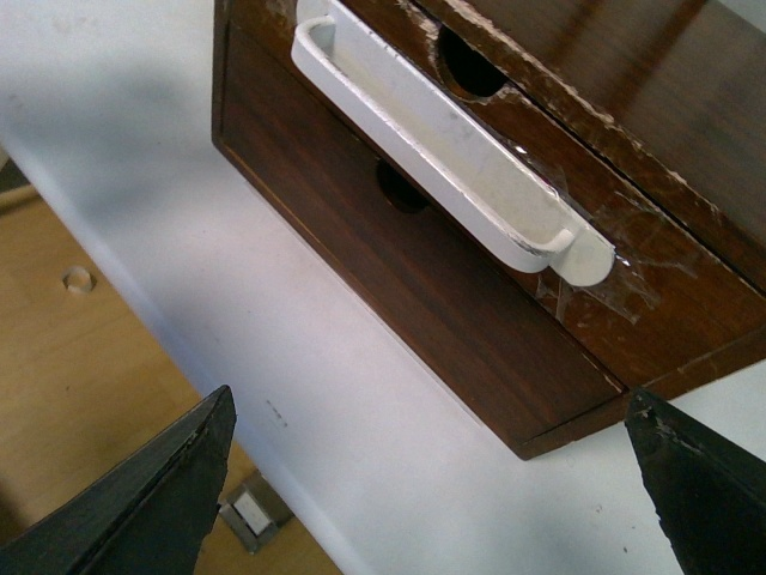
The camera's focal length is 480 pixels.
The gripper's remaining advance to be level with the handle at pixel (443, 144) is 16cm.
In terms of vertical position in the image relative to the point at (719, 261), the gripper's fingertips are further down.
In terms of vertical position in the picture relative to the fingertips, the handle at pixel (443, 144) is further up.
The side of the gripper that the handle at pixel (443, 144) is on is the right.
